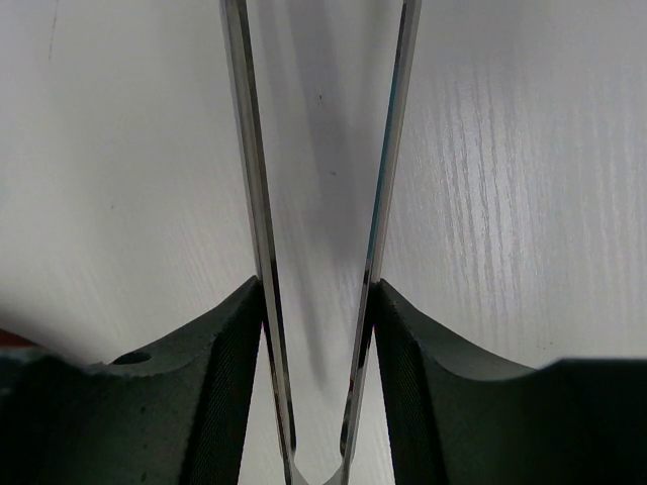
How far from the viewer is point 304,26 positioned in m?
0.146

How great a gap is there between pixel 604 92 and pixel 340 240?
11.3 centimetres

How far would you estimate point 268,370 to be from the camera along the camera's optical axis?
199 mm

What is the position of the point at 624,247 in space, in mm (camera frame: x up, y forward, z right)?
(-2, 158, 121)

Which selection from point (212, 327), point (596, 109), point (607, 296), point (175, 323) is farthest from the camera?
point (175, 323)

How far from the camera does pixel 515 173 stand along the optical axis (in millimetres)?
154

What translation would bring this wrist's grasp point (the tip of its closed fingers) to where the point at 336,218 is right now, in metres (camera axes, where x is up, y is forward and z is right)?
(0.028, 0.019, 0.007)

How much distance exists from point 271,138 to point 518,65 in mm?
96

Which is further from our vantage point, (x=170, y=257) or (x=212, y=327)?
(x=170, y=257)

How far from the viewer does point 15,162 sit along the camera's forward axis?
0.586 ft

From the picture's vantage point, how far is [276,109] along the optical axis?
157 mm

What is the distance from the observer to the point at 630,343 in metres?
0.171

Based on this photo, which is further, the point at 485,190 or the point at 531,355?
the point at 531,355

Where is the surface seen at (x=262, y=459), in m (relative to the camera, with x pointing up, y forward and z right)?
(-0.122, 0.220, -0.035)

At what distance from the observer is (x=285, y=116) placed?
0.157 metres

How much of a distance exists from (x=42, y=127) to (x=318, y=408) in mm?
185

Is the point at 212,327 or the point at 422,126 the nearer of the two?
the point at 212,327

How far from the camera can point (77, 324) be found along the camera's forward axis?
20.5cm

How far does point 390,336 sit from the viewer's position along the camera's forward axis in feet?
0.372

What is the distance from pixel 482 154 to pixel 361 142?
47mm

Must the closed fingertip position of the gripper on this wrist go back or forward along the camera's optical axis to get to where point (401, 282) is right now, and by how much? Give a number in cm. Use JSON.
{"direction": "forward", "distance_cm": 2.5}

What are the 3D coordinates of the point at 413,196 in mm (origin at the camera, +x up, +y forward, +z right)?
(19, 162, 36)

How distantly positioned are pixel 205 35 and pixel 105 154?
0.068m

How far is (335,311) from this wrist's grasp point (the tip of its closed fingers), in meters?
0.038

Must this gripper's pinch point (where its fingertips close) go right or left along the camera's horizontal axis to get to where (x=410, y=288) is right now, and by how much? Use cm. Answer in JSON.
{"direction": "right", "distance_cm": 4.1}

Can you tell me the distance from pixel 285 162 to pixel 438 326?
94 millimetres

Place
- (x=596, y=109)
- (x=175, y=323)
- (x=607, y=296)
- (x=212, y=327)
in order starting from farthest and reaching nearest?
(x=175, y=323) → (x=607, y=296) → (x=596, y=109) → (x=212, y=327)
